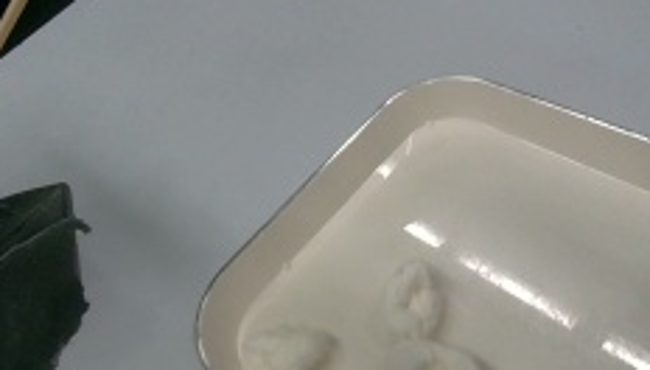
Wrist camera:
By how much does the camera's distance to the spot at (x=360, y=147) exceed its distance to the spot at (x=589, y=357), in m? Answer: Close to 0.064 m.
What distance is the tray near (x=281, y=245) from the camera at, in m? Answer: 0.235 m, roughly.
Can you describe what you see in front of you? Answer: I see part of a shallow, off-white tray with rounded corners and a thin shiny rim, with some pale, lumpy pieces inside it. On the left is a dark green object with a ragged edge that looks like a leaf, and a thin tan strip shows in the top left corner.
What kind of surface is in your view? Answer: It's a plain, smooth-looking grey surface.
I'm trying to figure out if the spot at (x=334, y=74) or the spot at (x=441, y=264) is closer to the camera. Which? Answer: The closer one is the spot at (x=441, y=264).
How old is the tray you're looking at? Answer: I can't tell how old the tray is from this photo.
